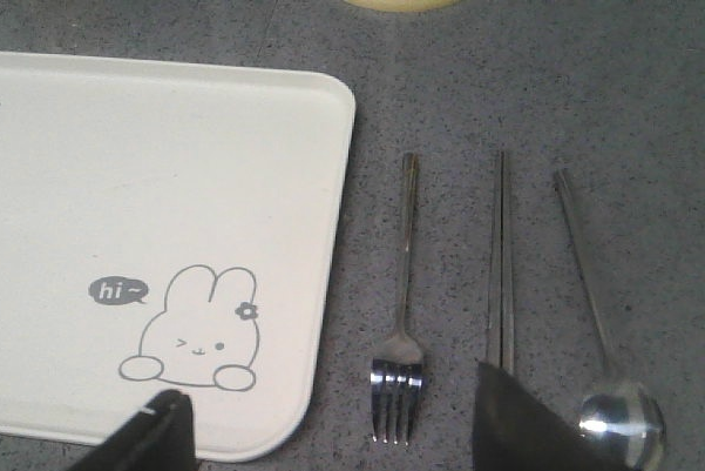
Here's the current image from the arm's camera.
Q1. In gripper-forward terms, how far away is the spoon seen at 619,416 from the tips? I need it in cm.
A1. 12.8 centimeters

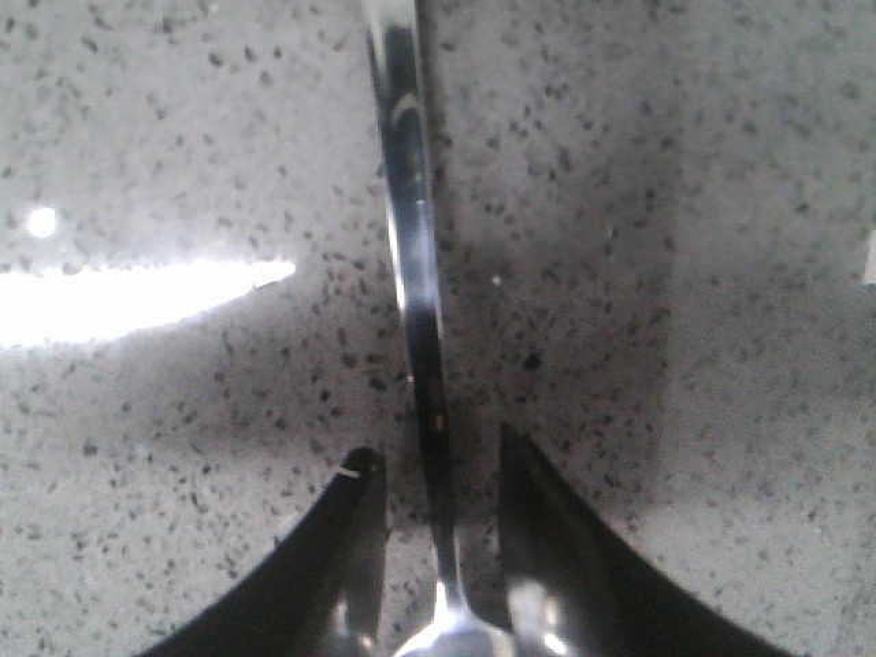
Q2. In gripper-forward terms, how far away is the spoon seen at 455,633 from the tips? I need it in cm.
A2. 1.0 centimeters

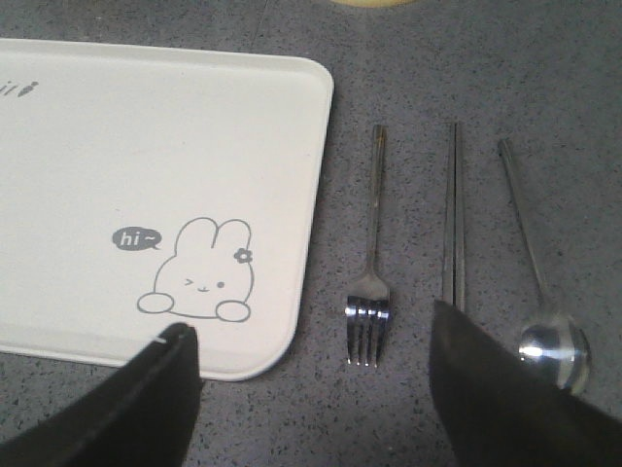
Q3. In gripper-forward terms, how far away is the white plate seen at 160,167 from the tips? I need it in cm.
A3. 23.7 centimeters

